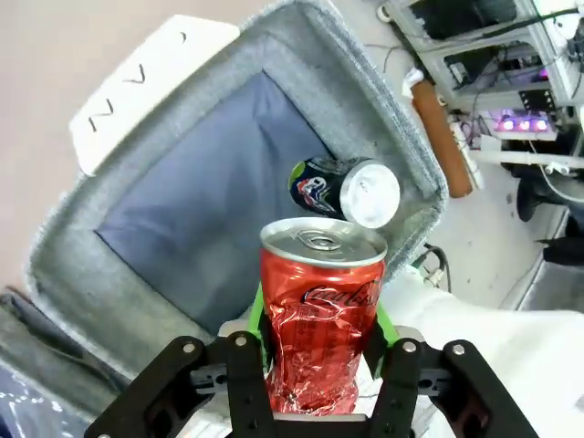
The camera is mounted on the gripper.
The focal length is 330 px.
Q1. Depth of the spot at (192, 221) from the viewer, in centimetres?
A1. Approximately 31 centimetres

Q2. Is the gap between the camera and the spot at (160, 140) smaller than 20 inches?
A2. Yes

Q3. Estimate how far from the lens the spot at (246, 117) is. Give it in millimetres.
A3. Approximately 314 millimetres

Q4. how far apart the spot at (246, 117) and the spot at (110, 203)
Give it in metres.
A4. Approximately 0.16 metres

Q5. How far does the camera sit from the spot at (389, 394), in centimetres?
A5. Approximately 8 centimetres

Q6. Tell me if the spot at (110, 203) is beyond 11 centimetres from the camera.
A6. Yes

